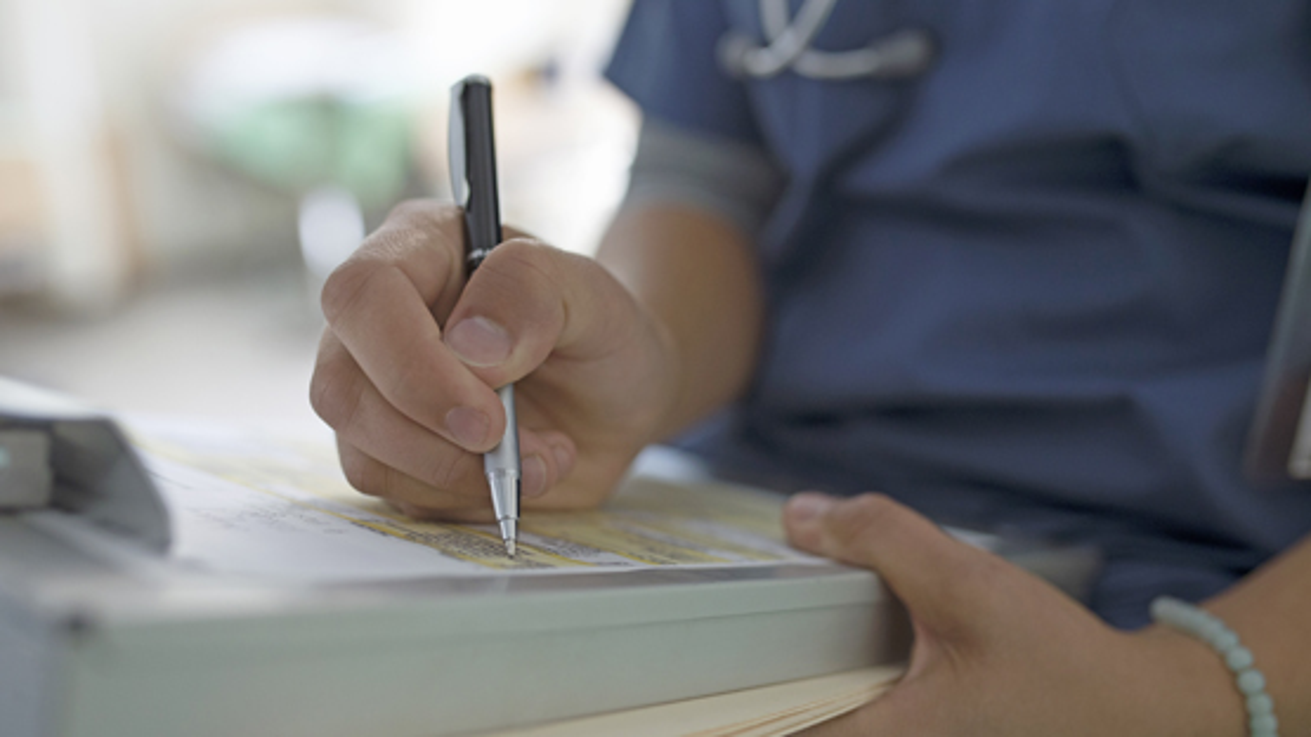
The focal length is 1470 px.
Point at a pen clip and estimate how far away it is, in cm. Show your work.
Position in the image: (457, 145)
Edge pixels: (457, 83), (461, 206)
Size in the image = sqrt((461 - 457)**2 + (206 - 83)**2) = 123 px
Physical size ~ 3.6 cm
Depth = focal length * physical size / size in the image = 1470 * 3.6 / 123 = 43.0 cm
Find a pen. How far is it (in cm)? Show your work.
Position in the image: (478, 246)
Edge pixels: (468, 76), (511, 553)
Size in the image = sqrt((511 - 468)**2 + (553 - 76)**2) = 479 px
Physical size ~ 13.9 cm
Depth = focal length * physical size / size in the image = 1470 * 13.9 / 479 = 42.7 cm
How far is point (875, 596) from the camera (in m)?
0.413
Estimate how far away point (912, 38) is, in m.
0.566
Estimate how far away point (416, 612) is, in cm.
31.1
